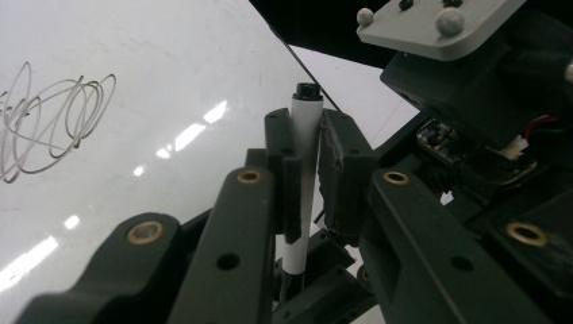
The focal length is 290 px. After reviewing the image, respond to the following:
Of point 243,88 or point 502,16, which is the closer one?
point 502,16

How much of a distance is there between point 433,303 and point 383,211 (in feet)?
0.087

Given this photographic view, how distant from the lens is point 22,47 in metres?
0.170

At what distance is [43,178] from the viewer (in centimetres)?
15.8

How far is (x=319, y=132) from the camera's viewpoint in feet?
0.400

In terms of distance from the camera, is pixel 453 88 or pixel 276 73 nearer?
pixel 453 88

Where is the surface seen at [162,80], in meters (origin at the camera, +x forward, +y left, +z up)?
(0.205, 0.087, 0.058)

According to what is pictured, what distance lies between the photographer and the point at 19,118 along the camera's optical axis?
0.160m

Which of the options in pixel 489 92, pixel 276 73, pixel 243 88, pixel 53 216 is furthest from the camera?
pixel 276 73

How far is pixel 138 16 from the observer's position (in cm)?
20.9

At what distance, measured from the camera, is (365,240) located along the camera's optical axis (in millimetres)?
89

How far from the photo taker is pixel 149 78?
20.0 centimetres

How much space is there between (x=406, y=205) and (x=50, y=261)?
0.574 feet

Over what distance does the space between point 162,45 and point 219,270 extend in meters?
0.206

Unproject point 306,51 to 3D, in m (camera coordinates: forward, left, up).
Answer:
(0.486, -0.032, 0.183)

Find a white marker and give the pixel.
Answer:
(306,168)

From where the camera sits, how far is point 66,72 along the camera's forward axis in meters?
0.177

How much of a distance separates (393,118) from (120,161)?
0.309m
